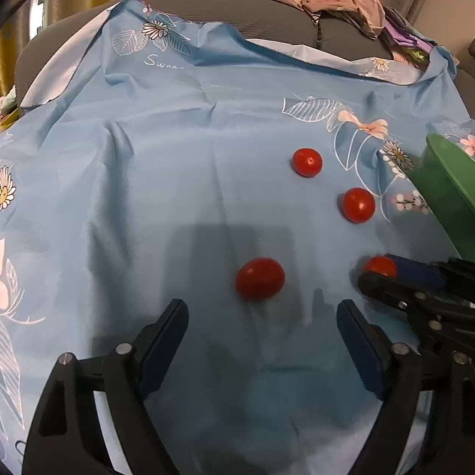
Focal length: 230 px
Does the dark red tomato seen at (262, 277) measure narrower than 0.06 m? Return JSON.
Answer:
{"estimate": true}
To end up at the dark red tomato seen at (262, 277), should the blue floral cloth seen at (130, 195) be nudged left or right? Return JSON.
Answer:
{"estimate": "right"}
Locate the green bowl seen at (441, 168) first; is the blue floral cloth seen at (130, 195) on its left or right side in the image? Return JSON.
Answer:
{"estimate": "left"}
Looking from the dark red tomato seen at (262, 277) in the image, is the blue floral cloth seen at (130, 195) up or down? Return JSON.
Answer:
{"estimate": "up"}
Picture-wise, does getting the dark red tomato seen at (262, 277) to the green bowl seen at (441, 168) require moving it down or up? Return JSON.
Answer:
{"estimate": "up"}
